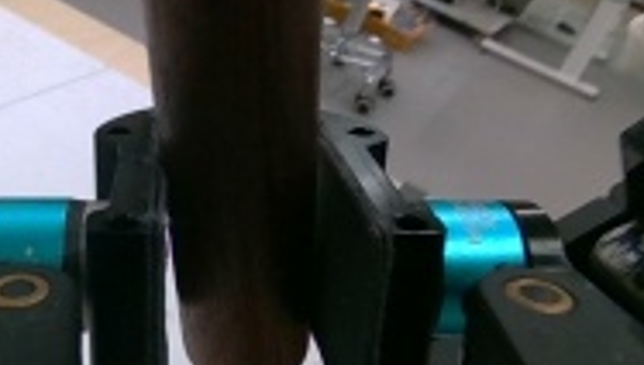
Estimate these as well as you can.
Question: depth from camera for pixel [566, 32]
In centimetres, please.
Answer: Depth: 413.5 cm.

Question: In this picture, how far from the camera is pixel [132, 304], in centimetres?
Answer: I'd say 7.7 cm.

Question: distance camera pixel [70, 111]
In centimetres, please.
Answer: Looks like 49.9 cm.

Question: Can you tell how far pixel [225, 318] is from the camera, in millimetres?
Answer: Looks like 97 mm.

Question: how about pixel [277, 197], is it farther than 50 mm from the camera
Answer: yep

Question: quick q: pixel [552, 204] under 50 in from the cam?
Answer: nope

